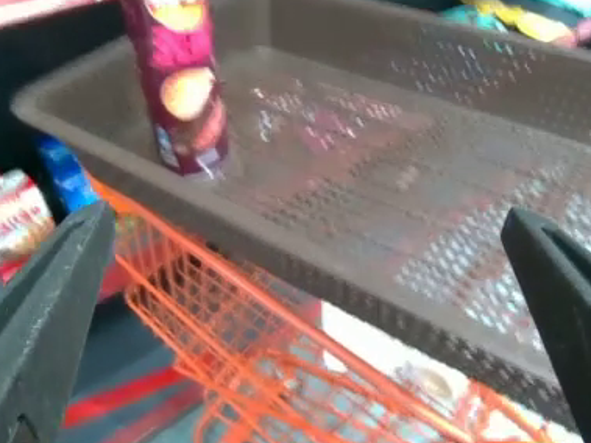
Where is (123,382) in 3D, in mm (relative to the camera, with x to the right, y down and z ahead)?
(-349, 327, 1014)

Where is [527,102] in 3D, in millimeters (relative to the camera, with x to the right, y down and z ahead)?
(229, -118, 522)

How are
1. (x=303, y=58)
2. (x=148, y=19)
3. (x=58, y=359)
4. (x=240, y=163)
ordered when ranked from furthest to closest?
(x=303, y=58)
(x=240, y=163)
(x=148, y=19)
(x=58, y=359)

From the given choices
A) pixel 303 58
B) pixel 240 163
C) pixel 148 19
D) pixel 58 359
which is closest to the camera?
pixel 58 359

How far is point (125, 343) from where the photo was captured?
1063 mm

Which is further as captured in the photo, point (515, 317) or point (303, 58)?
point (303, 58)

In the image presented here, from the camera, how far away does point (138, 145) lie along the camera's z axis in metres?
0.501

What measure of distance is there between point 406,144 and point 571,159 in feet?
0.501

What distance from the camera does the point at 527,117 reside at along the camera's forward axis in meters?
0.527

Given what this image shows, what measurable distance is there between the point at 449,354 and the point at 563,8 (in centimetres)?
133.8

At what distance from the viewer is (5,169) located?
2.516 ft

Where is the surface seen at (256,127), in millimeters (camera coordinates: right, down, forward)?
(-42, -96, 524)

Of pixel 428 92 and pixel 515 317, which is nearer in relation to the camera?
pixel 515 317

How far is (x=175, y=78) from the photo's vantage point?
1.303 feet

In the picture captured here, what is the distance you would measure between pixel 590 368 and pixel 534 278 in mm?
24

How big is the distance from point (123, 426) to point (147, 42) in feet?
2.682

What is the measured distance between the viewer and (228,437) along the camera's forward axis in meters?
0.965

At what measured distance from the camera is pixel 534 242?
0.370ft

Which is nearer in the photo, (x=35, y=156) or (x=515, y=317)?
(x=515, y=317)

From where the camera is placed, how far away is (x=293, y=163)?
487 millimetres

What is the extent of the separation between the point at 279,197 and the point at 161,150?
112 mm

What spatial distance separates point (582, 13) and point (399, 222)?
1189 mm

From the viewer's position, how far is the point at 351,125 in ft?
1.736
